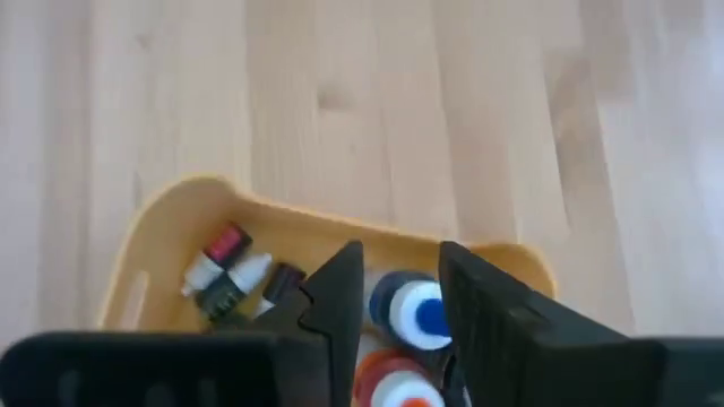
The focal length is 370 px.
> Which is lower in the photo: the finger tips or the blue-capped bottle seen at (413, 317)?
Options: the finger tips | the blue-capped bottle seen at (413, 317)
the blue-capped bottle seen at (413, 317)
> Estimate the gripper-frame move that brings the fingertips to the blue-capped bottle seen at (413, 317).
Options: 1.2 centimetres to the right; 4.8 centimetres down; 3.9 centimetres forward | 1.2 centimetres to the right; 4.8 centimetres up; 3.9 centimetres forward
1.2 centimetres to the right; 4.8 centimetres down; 3.9 centimetres forward
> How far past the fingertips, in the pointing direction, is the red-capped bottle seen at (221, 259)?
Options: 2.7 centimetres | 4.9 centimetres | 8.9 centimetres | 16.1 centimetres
8.9 centimetres
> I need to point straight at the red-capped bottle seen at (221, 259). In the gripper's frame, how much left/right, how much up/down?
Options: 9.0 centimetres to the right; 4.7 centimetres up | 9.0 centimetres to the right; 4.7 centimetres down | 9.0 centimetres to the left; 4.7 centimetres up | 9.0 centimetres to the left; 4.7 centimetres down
9.0 centimetres to the left; 4.7 centimetres down
